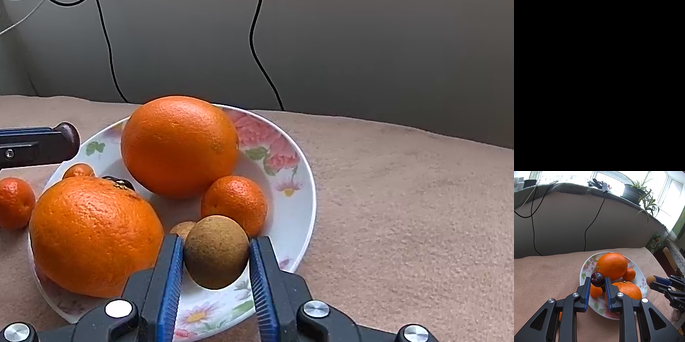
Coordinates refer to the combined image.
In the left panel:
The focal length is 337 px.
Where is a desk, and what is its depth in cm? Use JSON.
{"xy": [428, 224], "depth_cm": 18.0}
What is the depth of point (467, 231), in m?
0.168
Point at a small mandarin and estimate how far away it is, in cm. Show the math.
Location: (234, 200)
Endpoints: (206, 190), (267, 215)
Size in pixels = √((267 − 206)² + (215 − 190)²) = 66 px
Actual size ≈ 3.6 cm
Depth = focal length × actual size / size in pixels = 337 × 3.6 / 66 = 18.4 cm
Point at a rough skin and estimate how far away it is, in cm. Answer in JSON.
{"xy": [216, 251], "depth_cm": 11.4}
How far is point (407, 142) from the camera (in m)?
0.234
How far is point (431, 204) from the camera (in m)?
0.190
